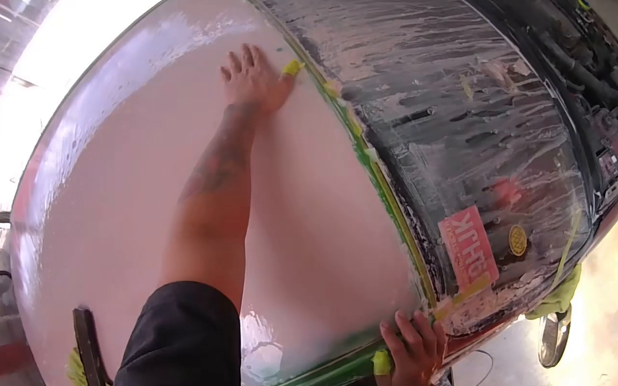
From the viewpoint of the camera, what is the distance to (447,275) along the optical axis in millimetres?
419

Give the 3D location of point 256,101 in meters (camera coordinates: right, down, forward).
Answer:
(-0.080, -0.135, 0.426)

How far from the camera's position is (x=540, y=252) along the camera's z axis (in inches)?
19.67

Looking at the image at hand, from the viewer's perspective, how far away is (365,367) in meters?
0.385

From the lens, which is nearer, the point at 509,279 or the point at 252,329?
the point at 252,329

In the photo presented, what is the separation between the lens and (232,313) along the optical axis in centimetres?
22.9

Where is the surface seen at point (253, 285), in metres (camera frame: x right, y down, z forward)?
(-0.083, 0.133, 0.419)

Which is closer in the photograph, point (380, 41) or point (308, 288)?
point (308, 288)

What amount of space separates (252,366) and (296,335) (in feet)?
0.299

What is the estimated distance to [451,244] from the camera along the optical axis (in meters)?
0.434

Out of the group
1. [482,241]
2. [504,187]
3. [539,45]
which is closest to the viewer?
[482,241]

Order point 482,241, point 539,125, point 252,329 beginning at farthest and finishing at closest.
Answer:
point 539,125, point 482,241, point 252,329

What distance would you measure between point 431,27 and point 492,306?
690 millimetres

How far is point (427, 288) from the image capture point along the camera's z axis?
399 millimetres

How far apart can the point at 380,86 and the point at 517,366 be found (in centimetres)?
206.0

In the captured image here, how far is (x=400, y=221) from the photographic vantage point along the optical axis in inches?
16.52

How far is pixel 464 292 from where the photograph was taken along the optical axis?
42.0cm

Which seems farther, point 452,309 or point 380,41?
point 380,41

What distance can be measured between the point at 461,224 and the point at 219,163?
0.380 meters

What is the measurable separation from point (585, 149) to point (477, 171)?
709mm

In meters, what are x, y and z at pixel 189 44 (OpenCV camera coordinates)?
(-0.254, -0.313, 0.534)

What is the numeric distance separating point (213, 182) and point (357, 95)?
29.8 cm

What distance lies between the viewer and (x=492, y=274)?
0.445 metres
